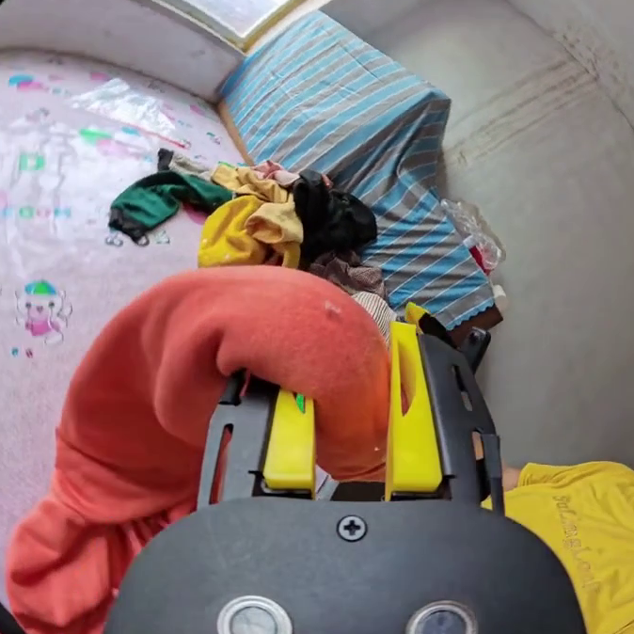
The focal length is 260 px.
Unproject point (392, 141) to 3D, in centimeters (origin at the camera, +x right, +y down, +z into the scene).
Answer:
(51.0, -125.7, 159.5)

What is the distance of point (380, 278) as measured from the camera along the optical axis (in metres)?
1.792

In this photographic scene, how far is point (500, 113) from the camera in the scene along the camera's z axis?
5.349 ft

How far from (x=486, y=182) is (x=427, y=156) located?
735 mm

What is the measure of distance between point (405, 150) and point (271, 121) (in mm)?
1111

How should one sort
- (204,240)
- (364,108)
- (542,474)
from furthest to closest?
(364,108)
(204,240)
(542,474)

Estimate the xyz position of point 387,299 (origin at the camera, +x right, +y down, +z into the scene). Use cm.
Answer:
(50.4, -12.9, 185.4)

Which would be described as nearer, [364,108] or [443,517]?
[443,517]

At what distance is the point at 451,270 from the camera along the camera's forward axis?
164.2 centimetres

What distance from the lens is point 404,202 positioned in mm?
1694

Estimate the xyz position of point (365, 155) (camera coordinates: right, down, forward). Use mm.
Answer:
(326, -1167, 1684)

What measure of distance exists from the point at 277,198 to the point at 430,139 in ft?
4.281

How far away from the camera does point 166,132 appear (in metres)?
1.341

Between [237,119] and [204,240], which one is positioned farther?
[237,119]

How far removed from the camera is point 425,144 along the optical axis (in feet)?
5.308

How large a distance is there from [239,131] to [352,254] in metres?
1.591

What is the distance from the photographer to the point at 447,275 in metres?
1.661

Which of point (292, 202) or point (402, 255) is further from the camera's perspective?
point (402, 255)

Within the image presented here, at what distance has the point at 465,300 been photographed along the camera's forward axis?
1629 mm

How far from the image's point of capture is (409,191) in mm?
1660

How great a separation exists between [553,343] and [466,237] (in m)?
1.354

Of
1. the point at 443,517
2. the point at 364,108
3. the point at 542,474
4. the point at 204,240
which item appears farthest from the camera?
the point at 364,108

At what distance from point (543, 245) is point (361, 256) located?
165.6 cm
